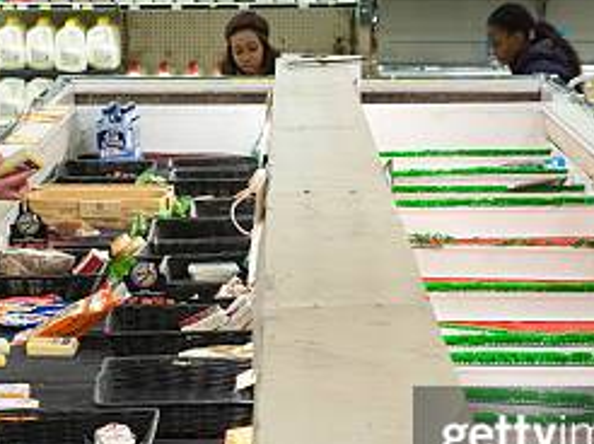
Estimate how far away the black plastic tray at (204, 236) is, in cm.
461.3
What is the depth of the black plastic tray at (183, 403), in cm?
316.8
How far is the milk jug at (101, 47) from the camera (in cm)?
947.7
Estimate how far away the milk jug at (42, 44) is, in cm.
952.3
